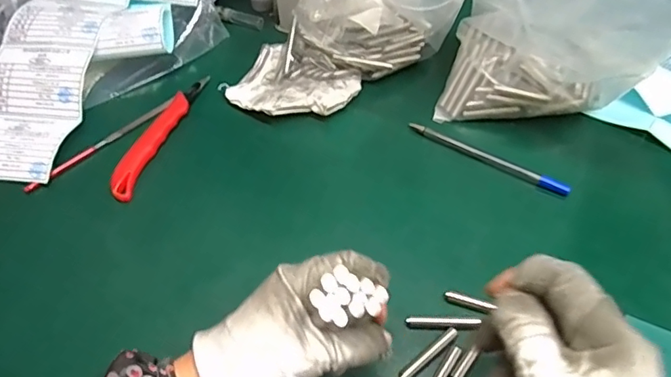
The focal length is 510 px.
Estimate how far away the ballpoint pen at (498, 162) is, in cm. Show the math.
Edges: (408, 125), (570, 192)
True size across the line of sight: about 14.8 cm
Size in the image = sqrt((570 - 408)^2 + (192 - 125)^2) = 175 px
Depth = focal length * true size / size in the image = 510 * 14.8 / 175 = 43.1 cm
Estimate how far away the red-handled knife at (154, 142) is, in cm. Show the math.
Edges: (206, 77), (123, 202)
True size across the line of sight: about 13.5 cm
Size in the image = sqrt((206 - 123)^2 + (202 - 77)^2) = 150 px
Depth = focal length * true size / size in the image = 510 * 13.5 / 150 = 45.9 cm
